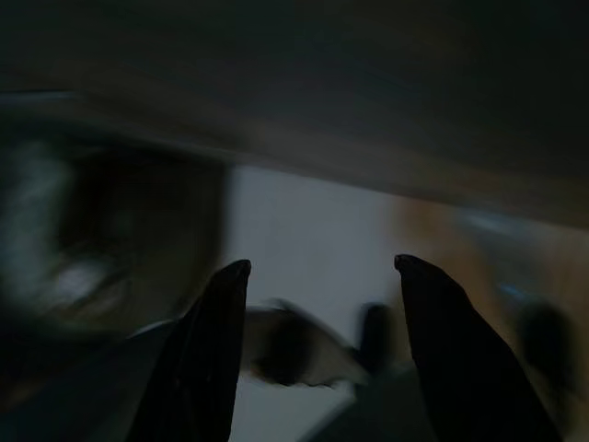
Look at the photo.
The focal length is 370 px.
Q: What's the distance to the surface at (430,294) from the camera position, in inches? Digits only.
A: 3.6
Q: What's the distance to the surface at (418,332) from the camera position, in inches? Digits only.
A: 3.6
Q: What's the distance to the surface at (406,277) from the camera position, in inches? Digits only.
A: 4.0
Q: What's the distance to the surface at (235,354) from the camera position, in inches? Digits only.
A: 3.5
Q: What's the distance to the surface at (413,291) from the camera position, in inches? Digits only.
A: 3.8
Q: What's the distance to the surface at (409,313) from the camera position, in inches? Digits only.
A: 3.9
